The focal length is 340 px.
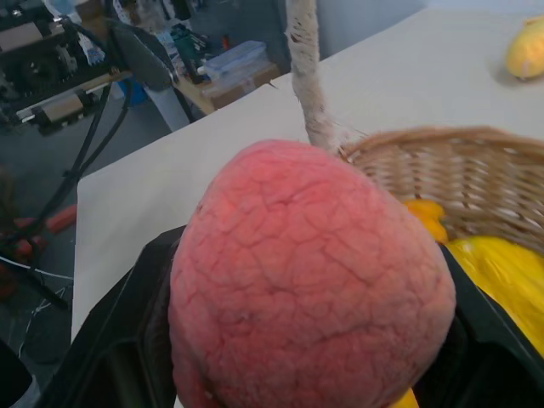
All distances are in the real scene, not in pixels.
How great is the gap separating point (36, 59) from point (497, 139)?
27.3cm

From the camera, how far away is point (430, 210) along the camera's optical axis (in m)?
0.223

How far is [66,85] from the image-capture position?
0.583 ft

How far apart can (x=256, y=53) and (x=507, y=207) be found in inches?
36.04

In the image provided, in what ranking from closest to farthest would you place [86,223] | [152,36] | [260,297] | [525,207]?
[260,297]
[152,36]
[525,207]
[86,223]

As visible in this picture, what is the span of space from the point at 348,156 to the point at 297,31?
0.295ft

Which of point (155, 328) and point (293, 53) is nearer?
point (155, 328)

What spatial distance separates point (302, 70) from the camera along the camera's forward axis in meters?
0.180

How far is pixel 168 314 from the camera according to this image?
0.062 m

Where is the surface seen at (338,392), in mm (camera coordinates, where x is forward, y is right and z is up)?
(54, 12, -31)

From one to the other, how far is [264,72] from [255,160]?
39.82 inches

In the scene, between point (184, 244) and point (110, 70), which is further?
point (110, 70)

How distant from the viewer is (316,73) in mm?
183

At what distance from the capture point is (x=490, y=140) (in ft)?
0.708

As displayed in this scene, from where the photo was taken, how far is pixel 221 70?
3.278ft

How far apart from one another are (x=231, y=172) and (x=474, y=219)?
9.61 inches

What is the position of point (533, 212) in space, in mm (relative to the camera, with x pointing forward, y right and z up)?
(222, 178, -6)

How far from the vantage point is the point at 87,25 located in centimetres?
17.5

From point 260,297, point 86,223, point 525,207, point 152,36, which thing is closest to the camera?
point 260,297

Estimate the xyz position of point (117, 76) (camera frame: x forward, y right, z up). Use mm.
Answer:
(181, -81, 69)

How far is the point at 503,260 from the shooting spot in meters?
0.202

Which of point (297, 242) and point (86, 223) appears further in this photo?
point (86, 223)
